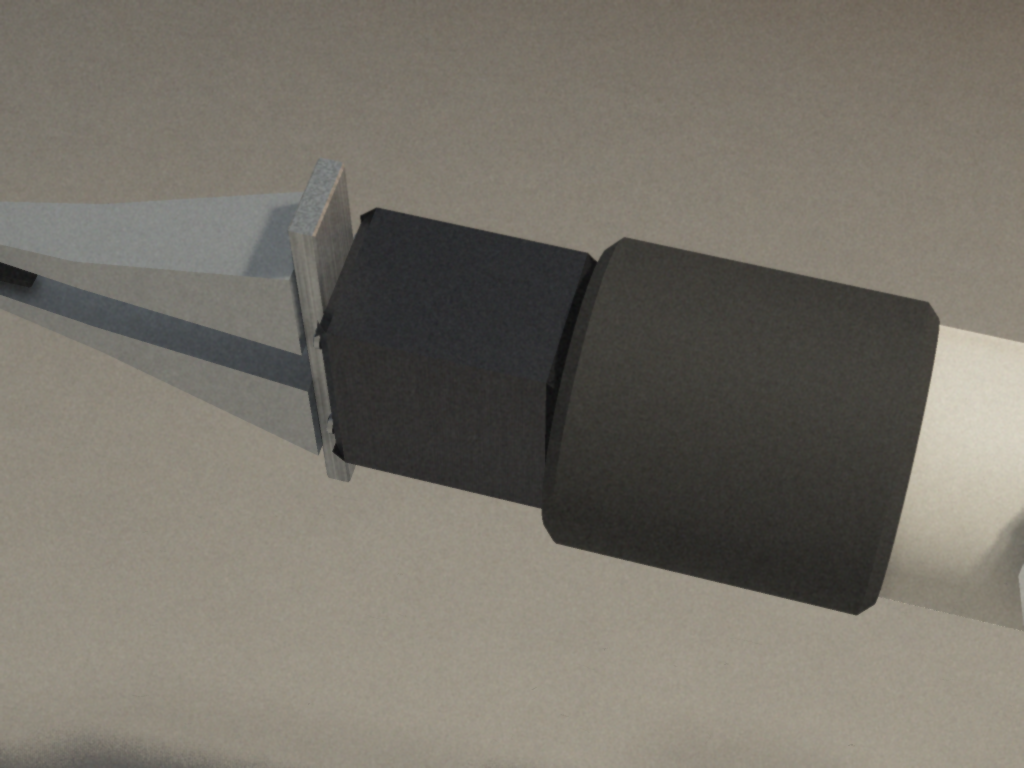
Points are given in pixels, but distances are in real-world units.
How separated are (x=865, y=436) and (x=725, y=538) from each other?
0.036 m

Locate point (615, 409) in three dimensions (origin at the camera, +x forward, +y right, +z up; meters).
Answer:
(0.399, 0.021, -0.005)

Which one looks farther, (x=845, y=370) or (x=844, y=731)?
(x=844, y=731)

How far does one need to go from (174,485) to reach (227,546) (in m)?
0.076

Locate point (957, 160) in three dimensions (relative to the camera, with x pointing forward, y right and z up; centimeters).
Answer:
(168.3, 38.0, 19.0)

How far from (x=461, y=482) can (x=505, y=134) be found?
1.292 m

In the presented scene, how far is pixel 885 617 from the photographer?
0.817 m

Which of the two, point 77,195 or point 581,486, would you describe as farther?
point 77,195

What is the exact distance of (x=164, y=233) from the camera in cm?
43.0

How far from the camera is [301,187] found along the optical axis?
150.2cm

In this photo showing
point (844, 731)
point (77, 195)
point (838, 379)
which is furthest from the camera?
point (77, 195)

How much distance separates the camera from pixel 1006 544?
15.49 inches

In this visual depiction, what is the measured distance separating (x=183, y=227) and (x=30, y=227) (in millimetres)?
38

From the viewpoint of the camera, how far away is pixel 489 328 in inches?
16.25

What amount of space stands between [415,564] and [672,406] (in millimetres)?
465

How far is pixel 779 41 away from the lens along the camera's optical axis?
2.270m

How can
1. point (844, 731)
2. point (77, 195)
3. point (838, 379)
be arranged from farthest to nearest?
point (77, 195), point (844, 731), point (838, 379)

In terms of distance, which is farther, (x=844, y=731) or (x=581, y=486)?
(x=844, y=731)

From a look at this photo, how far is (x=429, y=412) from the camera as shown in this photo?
427 millimetres

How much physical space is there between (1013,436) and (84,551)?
54.2cm

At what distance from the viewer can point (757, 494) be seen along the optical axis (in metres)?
0.397

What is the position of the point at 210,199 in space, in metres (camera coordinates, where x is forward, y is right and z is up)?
(0.432, -0.066, 0.040)

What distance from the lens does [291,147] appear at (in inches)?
64.40
